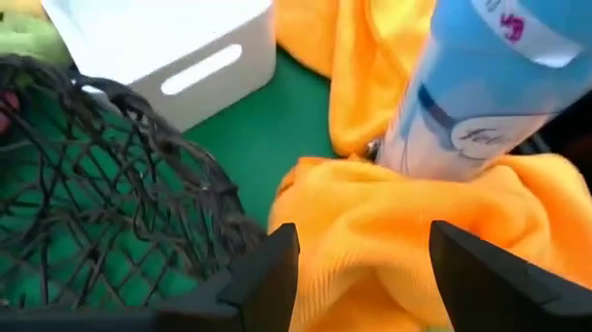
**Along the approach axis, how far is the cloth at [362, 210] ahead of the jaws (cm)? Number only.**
4.4

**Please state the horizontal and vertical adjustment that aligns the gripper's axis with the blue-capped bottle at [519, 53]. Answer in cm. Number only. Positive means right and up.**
[+4.3, +5.7]

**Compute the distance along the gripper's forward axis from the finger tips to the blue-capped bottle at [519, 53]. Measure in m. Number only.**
0.006

